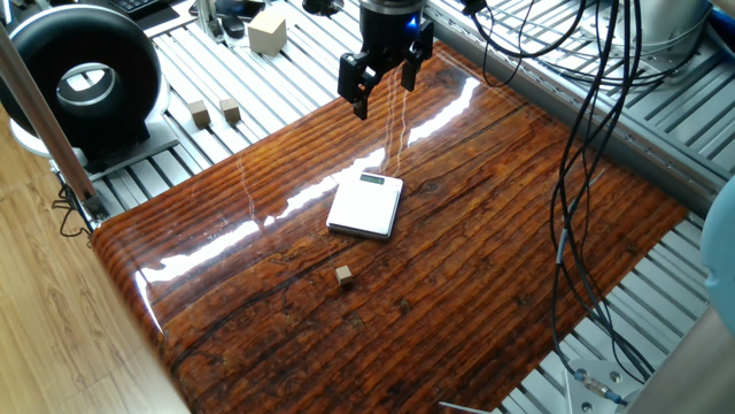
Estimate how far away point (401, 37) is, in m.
0.623
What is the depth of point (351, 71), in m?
0.640
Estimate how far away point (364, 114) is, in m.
0.712
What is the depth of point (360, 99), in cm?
69.1
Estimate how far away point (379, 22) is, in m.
0.609
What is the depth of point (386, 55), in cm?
65.7
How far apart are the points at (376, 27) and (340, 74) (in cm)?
7.6
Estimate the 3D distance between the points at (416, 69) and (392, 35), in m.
0.119
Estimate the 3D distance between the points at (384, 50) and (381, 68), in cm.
2.2
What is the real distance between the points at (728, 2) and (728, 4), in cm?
0.1
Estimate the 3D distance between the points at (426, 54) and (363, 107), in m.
0.115
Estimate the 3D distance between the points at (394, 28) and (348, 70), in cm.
7.5
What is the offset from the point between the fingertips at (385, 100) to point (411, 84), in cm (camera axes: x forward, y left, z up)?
0.5, -3.7, 2.4
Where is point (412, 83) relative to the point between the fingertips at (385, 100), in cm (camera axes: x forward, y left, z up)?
0.2, -3.9, 2.4
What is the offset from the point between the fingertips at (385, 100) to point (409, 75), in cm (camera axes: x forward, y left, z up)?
-0.2, -3.4, 3.5
